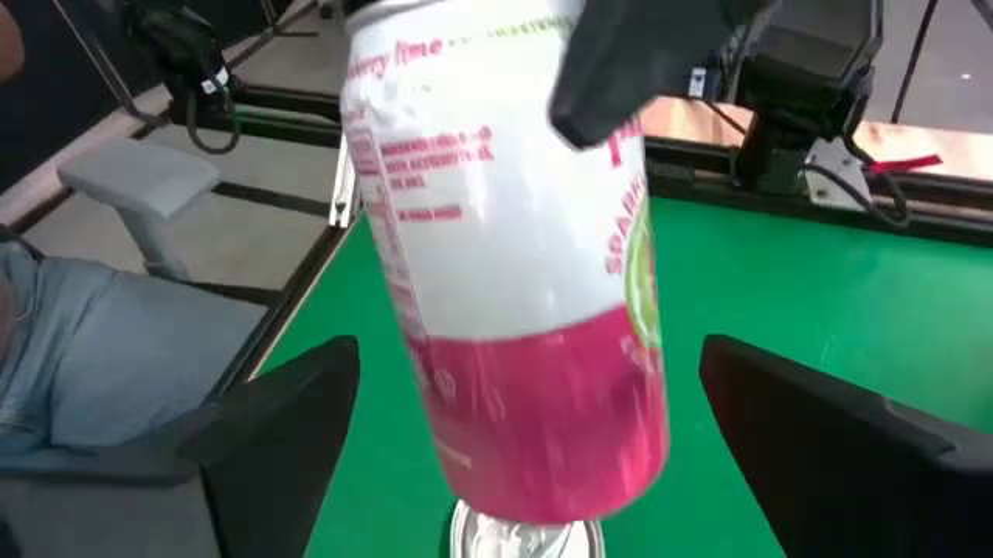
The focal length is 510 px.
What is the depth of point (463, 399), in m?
0.105
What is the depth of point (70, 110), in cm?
206.0
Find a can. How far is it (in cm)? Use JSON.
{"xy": [508, 214], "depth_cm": 9.1}
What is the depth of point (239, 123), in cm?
59.6
